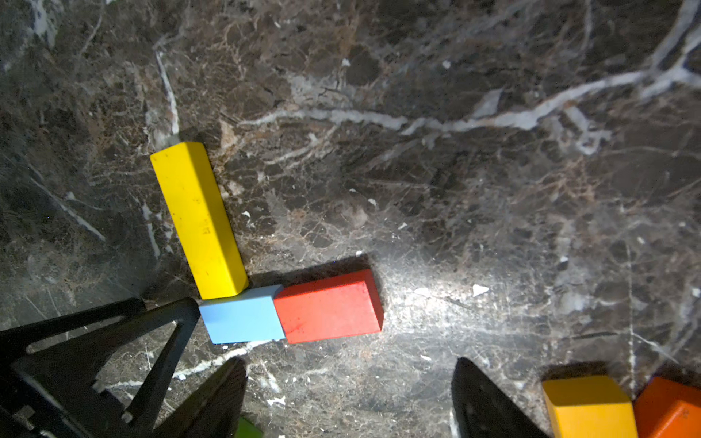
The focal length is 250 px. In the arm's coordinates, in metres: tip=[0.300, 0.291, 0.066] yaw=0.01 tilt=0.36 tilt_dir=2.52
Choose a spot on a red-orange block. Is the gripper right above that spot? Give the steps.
Red-orange block: pixel (328, 307)
Where the gripper would land: (369, 307)
Error right in the image: about -0.023 m
Error up in the image: about -0.004 m
Image right, in the arm's axes = (cos(yaw), sin(yaw)) = (cos(0.01), sin(0.01)) = (1.000, 0.010)
Image up, in the arm's axes = (-sin(yaw), cos(yaw)) = (-0.010, 1.000)
Move = error right * image right + error up * image up = -0.023 * (1.000, 0.010) + (-0.004) * (-0.010, 1.000) = (-0.023, -0.004) m
Target = tip + move = (0.300, 0.291) + (-0.023, -0.004) = (0.277, 0.287) m
Distance to move = sqrt((-0.023)^2 + (-0.004)^2) = 0.023 m
Lined up (within 0.02 m)? 0.023 >= 0.02, so no
